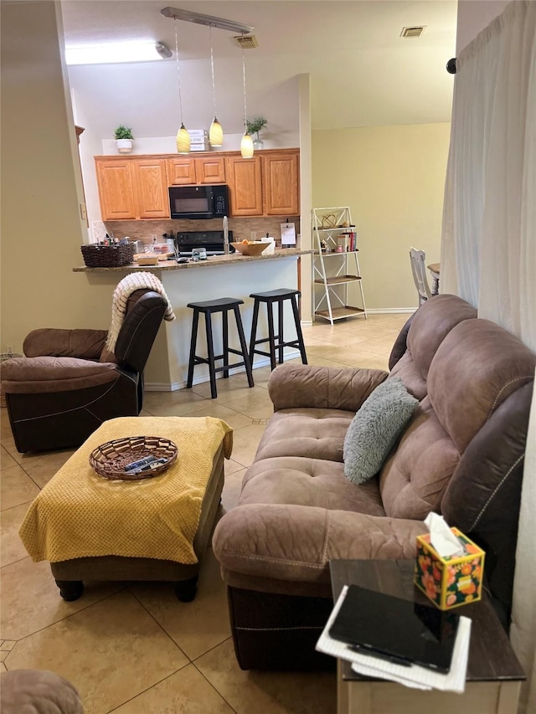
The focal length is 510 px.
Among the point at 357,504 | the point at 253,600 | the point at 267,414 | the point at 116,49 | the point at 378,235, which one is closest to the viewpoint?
the point at 253,600

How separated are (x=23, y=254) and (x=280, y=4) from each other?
2787 millimetres

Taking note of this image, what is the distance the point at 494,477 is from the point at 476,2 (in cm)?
228

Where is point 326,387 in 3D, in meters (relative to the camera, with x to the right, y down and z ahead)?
(0.28, 0.15, 2.49)

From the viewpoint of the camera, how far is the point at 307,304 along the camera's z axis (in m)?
6.32

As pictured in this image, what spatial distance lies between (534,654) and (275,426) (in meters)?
1.30

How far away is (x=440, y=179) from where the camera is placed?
6.40 m

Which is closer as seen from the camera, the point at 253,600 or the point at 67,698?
the point at 67,698

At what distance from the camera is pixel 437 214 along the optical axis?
6.54 meters

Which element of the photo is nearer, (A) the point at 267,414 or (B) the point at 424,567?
(B) the point at 424,567

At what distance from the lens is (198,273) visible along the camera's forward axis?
424 centimetres

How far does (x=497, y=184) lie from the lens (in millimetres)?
1869

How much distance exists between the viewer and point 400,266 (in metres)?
6.76

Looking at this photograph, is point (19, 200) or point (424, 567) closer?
point (424, 567)

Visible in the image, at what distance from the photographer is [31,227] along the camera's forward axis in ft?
13.2

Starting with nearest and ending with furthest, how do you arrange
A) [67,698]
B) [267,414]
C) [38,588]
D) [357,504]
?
[67,698], [357,504], [38,588], [267,414]

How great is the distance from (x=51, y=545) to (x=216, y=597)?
2.10 feet

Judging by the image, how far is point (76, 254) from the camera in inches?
160

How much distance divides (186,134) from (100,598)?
391cm

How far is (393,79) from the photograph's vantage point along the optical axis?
18.4ft

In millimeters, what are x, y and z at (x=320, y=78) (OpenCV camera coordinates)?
(577, -3074, 5609)

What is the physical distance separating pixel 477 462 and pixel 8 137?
407 cm

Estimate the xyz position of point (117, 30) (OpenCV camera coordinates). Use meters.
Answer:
(-1.32, -2.87, 4.47)
